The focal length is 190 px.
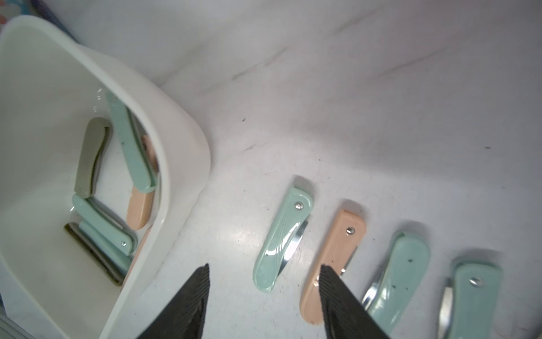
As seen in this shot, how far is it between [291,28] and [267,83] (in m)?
0.037

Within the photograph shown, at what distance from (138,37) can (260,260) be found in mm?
215

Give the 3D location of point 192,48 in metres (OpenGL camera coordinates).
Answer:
(-0.058, 0.093, -0.156)

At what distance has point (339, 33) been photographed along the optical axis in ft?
0.404

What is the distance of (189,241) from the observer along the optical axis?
19.8cm

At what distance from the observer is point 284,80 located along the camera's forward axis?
0.139 m

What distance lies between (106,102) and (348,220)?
24.4 centimetres

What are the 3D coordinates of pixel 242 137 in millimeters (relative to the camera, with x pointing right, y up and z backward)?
(-17, 25, -158)

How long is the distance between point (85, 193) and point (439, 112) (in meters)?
0.333

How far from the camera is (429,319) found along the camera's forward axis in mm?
140

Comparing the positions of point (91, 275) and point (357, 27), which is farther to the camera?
point (91, 275)

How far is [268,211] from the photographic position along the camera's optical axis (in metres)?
0.164

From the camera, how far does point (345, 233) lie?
0.138m

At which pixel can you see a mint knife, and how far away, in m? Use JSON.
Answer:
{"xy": [281, 234], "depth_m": 0.156}

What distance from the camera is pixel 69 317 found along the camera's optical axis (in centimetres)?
19.3

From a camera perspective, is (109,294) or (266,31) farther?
(109,294)

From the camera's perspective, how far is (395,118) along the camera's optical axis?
0.403 feet

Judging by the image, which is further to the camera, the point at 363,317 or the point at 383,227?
the point at 383,227
